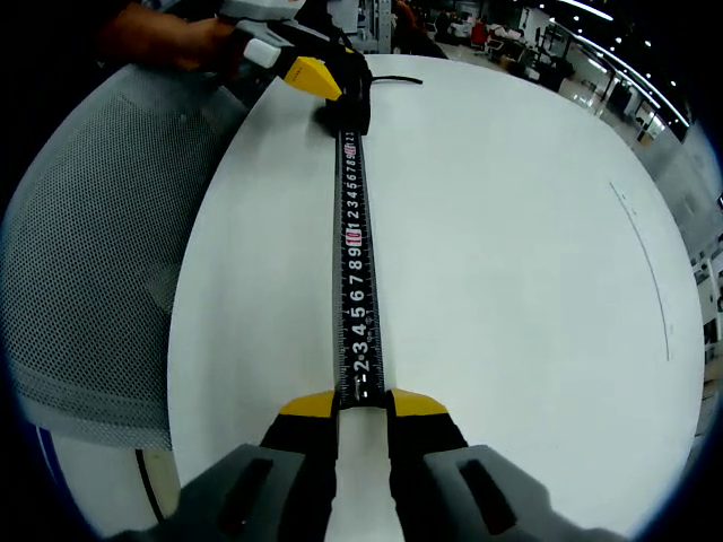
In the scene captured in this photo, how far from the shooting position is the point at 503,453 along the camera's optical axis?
10.5 centimetres

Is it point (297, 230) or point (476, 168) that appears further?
point (476, 168)

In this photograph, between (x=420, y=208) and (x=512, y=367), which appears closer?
(x=512, y=367)

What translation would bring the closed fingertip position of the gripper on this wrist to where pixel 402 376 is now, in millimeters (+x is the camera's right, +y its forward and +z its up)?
(18, 4, 5)

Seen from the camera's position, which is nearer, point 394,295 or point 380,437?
point 380,437

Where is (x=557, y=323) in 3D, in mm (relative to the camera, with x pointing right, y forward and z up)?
(146, 136, -34)

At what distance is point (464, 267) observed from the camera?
15.6 centimetres

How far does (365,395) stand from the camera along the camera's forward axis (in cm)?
11.0

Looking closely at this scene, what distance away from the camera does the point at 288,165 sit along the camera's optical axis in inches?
7.93

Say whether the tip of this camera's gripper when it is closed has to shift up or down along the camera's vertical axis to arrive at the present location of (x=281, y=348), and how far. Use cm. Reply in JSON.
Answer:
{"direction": "up", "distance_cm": 1.9}

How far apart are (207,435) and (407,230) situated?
0.21m

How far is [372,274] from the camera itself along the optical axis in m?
0.14

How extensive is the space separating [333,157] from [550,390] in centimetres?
26.6

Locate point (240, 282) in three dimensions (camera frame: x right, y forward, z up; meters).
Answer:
(-0.090, 0.155, -0.003)

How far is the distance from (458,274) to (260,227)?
0.15 m

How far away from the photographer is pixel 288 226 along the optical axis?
0.565ft

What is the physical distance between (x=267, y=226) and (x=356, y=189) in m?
0.07

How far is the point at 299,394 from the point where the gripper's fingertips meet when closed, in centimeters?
4.3

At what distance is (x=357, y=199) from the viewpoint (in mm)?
168

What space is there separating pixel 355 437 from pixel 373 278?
0.10 meters

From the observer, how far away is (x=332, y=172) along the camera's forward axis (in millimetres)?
194

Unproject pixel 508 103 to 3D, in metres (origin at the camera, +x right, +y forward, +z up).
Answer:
(0.254, 0.278, 0.312)

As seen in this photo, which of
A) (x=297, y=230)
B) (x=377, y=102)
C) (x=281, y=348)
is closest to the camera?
(x=281, y=348)

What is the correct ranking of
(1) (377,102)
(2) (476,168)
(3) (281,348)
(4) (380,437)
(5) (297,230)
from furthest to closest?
(1) (377,102)
(2) (476,168)
(5) (297,230)
(3) (281,348)
(4) (380,437)

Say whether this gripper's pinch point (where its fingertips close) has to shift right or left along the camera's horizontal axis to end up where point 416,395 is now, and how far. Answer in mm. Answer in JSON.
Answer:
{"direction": "right", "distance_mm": 19}

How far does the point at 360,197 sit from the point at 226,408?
177mm

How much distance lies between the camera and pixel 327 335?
5.52 inches
